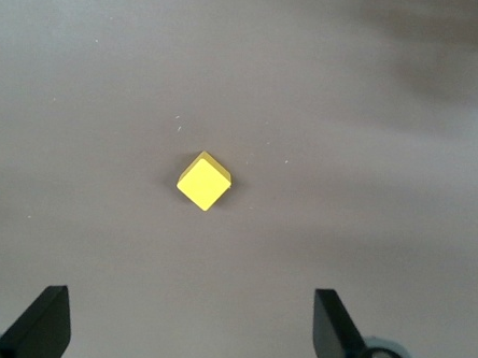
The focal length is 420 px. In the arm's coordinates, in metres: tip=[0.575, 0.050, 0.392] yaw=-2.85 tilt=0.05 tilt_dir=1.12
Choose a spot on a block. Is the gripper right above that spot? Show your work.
Block: pixel (205, 181)
Spot straight below the gripper: (222, 147)
Gap right in the image ≈ -0.020 m
Gap up in the image ≈ -0.033 m
Image right, in the arm's axes = (cos(yaw), sin(yaw)) = (cos(-2.85), sin(-2.85)) = (-0.958, -0.287)
Image up, in the arm's axes = (-sin(yaw), cos(yaw)) = (0.287, -0.958)
Move = gap right × image right + gap up × image up = -0.020 × (-0.958, -0.287) + (-0.033) × (0.287, -0.958) = (0.010, 0.037) m
Goal = tip + move = (0.575, 0.050) + (0.010, 0.037) = (0.585, 0.087) m
Distance to move = √(0.010² + 0.037²) = 0.038 m
Lined up (within 0.02 m)? 0.038 ≥ 0.02, so no
